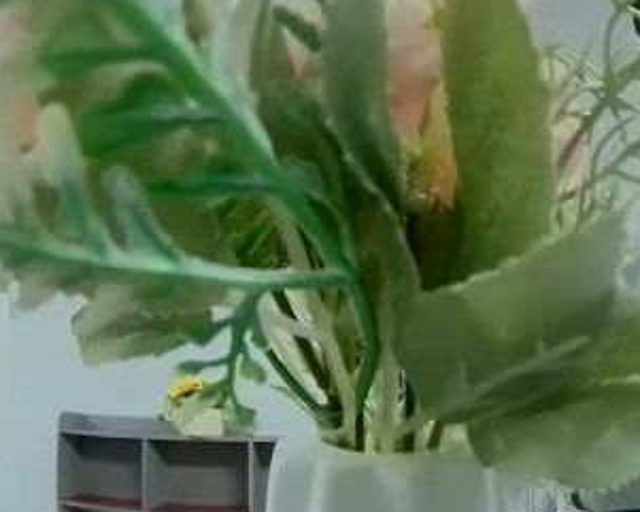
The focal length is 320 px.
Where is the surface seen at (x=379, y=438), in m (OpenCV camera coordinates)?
(0.015, 0.049, 0.076)

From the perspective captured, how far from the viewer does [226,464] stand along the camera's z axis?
79.4 centimetres

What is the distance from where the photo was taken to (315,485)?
67mm

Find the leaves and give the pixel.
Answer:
(496, 145)

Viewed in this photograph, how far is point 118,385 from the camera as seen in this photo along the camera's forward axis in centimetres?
92.5

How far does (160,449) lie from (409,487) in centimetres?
98.1

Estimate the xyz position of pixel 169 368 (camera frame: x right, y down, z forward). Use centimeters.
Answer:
(-48.4, 32.1, 94.8)

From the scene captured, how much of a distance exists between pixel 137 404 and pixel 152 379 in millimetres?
93

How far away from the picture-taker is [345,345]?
0.083 m

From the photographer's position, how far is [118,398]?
2.965 feet

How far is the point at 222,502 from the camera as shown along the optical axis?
28.98 inches

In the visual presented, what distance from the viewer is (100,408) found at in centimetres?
88.8

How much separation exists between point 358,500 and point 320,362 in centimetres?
3.9

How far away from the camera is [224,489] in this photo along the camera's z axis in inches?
29.75
